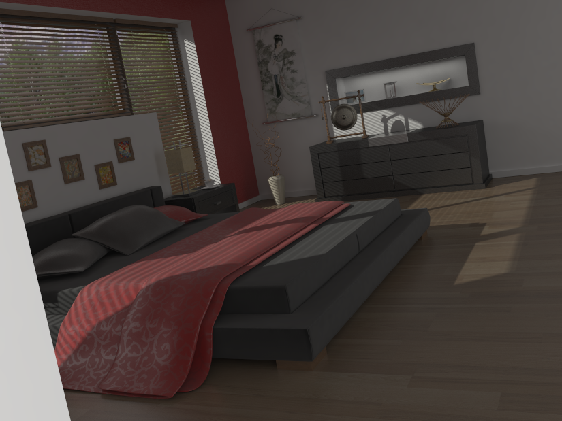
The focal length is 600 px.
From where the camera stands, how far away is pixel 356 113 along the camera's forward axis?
247 inches

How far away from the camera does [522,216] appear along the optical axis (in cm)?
432

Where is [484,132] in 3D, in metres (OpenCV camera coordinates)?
(2.06, -0.78, 6.04)

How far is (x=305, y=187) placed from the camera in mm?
7051

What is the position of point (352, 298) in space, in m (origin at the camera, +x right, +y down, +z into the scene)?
(0.33, 0.41, 2.81)

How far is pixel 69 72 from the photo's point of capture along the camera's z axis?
5086mm

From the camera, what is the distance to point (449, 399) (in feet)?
6.67

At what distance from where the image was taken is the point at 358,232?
11.2 ft

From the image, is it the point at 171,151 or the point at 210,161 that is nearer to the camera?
the point at 171,151

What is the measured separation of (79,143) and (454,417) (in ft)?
12.0

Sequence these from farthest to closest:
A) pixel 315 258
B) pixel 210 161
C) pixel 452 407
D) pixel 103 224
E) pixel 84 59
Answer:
pixel 210 161, pixel 84 59, pixel 103 224, pixel 315 258, pixel 452 407

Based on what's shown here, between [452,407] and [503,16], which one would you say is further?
[503,16]

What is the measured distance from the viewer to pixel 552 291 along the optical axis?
2820mm

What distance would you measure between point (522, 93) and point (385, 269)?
3.41 meters

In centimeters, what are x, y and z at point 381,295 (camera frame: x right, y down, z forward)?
(53, 45, 318)

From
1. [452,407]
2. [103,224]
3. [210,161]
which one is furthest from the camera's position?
[210,161]

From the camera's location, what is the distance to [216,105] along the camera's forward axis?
6.63 meters

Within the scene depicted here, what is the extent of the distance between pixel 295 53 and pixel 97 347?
4694 millimetres

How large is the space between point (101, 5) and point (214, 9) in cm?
185

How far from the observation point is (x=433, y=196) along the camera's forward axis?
5677 millimetres

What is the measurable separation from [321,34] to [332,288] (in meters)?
4.38

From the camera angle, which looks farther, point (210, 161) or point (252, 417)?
point (210, 161)

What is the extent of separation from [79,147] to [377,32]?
333 centimetres
